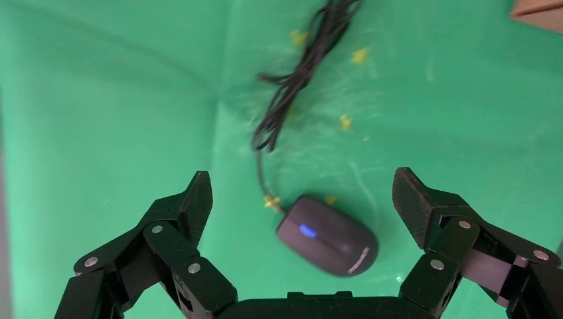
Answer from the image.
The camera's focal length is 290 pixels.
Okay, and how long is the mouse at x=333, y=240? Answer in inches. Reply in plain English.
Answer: The longest measurement of the mouse at x=333, y=240 is around 4.2in.
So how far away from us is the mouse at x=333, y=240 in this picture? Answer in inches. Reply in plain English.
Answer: The estimated depth of the mouse at x=333, y=240 from the camera is 11.4in.
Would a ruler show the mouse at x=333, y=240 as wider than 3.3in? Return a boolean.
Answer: False
